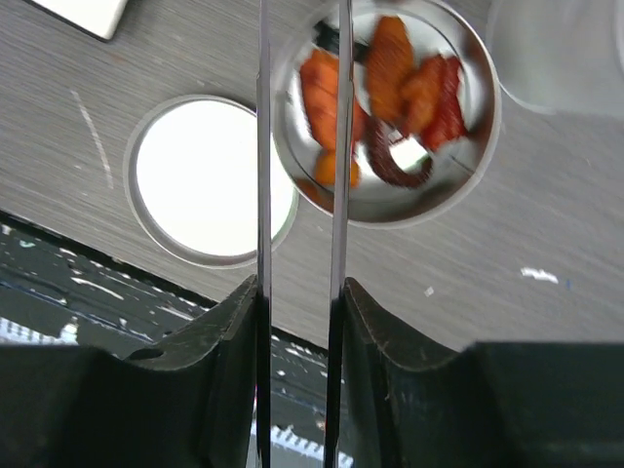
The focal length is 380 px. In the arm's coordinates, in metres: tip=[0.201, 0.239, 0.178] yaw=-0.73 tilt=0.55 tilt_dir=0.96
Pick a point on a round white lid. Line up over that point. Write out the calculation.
Round white lid: at (196, 155)
Spot straight below the gripper: (319, 201)
Gap right in the image ≈ -0.099 m
Gap up in the image ≈ 0.031 m
Image right, in the arm's axes = (cos(yaw), sin(yaw)) = (cos(-0.73), sin(-0.73)) = (0.745, -0.667)
Image up, in the arm's axes = (-sin(yaw), cos(yaw)) = (0.667, 0.745)
Move = gap right × image right + gap up × image up = -0.099 × (0.745, -0.667) + 0.031 × (0.667, 0.745) = (-0.053, 0.089) m
New position = tip + move = (0.201, 0.239) + (-0.053, 0.089) = (0.148, 0.328) m
Distance to move = √((-0.053)² + 0.089²) = 0.104 m
Lined up to begin with (within 0.02 m)? 0.104 ≥ 0.02, so no
